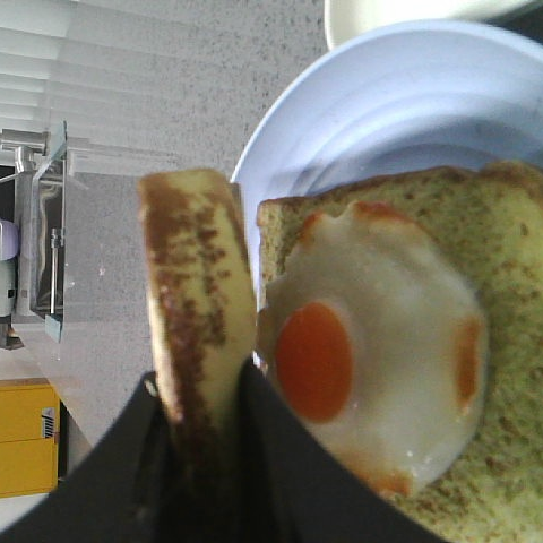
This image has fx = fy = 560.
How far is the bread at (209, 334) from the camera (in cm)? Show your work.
Actual size ≈ 1.9 cm
Endpoints: (151, 340), (255, 331)
Size in pixels = √((255 − 151)² + (340 − 331)²) = 104 px
Depth = focal length × actual size ÷ size in pixels = 560 × 1.9 ÷ 104 = 10.2 cm
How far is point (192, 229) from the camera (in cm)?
9.9
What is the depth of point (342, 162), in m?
0.23
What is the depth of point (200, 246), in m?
0.10
